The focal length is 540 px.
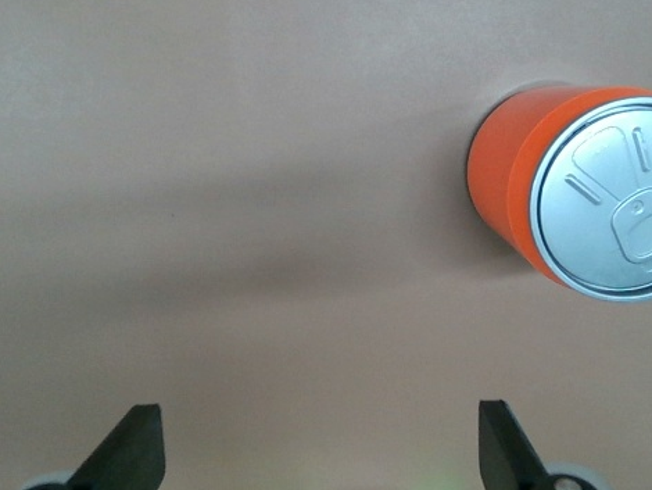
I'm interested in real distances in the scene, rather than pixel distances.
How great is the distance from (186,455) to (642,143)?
661 mm

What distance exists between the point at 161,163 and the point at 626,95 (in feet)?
1.594

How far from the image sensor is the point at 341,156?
617 mm

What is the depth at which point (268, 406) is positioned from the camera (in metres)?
0.715

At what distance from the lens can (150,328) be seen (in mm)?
693

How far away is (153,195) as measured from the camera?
0.644 m

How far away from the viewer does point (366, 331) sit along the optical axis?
2.220 feet

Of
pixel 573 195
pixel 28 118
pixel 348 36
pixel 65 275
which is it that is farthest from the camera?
pixel 65 275

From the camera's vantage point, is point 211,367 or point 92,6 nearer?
point 92,6

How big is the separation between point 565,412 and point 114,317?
1.936 feet

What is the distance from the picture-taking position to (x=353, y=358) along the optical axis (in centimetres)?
68.9

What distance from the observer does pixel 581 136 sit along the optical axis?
15.59 inches

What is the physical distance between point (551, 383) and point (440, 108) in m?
0.379

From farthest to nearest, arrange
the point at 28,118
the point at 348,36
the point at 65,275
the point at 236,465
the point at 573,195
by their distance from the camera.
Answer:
the point at 236,465, the point at 65,275, the point at 28,118, the point at 348,36, the point at 573,195

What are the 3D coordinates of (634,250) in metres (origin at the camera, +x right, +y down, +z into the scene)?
(0.248, 0.005, 0.417)

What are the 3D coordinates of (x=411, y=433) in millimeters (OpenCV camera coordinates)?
(113, 248, 714)

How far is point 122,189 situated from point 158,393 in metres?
0.270

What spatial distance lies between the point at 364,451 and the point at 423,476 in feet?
0.293

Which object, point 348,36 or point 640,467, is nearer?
point 348,36

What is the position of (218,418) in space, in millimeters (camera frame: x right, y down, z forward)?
(-140, 227, 725)

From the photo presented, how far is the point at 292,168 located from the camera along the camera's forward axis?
625 millimetres

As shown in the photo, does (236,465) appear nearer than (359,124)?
No

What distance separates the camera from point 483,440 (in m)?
0.159
